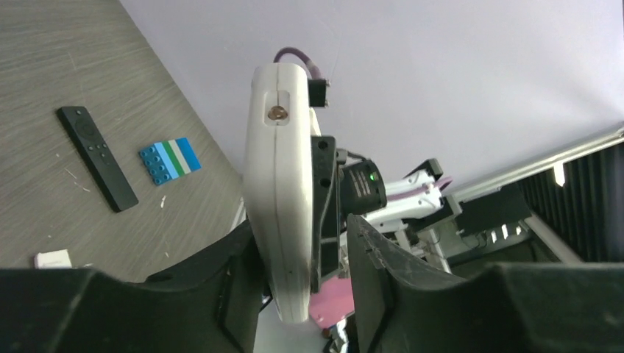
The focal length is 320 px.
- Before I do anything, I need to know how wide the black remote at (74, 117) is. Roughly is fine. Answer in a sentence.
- I'd put it at 4 centimeters.
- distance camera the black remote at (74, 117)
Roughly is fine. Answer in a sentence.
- It's 41 centimeters away.
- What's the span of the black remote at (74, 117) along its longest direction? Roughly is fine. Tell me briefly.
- Roughly 15 centimeters at its longest.
